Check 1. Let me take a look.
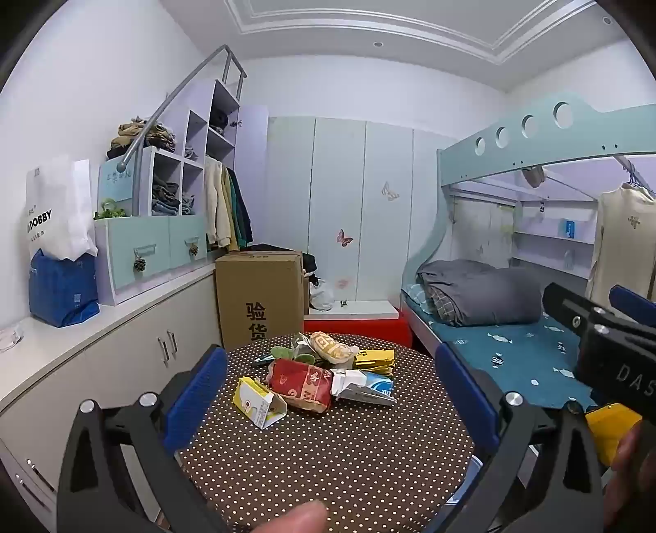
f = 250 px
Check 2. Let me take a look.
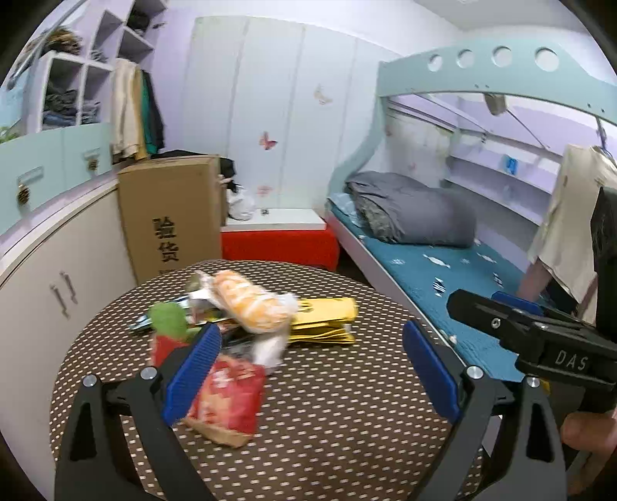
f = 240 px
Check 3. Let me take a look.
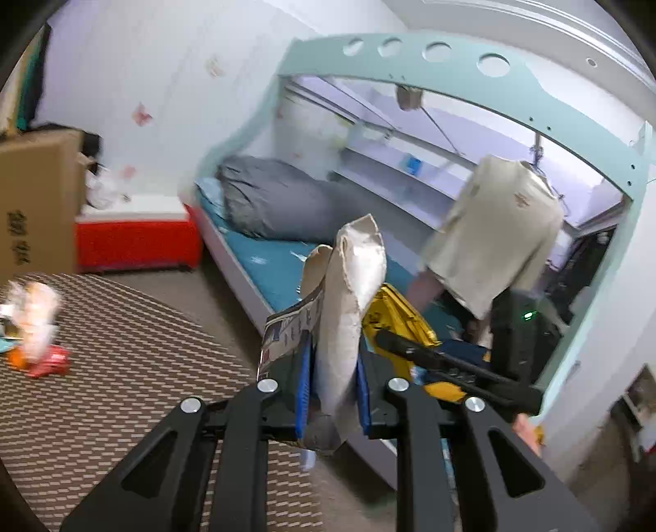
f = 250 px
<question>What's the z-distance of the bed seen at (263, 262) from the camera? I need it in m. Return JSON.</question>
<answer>{"value_m": 1.10}</answer>
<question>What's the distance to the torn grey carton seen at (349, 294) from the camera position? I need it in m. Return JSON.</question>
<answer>{"value_m": 0.09}</answer>
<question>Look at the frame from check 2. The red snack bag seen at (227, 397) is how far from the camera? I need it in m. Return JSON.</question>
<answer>{"value_m": 0.18}</answer>
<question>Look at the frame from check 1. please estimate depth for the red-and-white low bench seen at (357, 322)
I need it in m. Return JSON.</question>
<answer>{"value_m": 1.70}</answer>
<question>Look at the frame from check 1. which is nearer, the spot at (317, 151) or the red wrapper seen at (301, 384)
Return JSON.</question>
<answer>{"value": "red wrapper seen at (301, 384)"}</answer>
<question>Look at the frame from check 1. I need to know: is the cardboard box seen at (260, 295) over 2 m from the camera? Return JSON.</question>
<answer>{"value": false}</answer>
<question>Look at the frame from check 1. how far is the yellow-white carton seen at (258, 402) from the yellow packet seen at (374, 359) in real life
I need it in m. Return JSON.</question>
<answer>{"value_m": 0.26}</answer>
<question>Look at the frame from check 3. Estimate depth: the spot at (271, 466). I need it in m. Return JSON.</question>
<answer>{"value_m": 0.20}</answer>
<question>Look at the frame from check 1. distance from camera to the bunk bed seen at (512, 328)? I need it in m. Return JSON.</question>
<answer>{"value_m": 1.32}</answer>
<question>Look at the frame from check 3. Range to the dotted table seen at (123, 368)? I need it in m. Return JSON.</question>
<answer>{"value_m": 0.20}</answer>
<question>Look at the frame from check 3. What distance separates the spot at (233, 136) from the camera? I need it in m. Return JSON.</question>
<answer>{"value_m": 1.43}</answer>
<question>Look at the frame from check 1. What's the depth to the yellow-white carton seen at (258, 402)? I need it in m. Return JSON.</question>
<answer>{"value_m": 0.36}</answer>
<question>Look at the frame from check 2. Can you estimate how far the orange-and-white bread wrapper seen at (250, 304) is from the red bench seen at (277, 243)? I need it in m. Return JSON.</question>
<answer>{"value_m": 1.25}</answer>
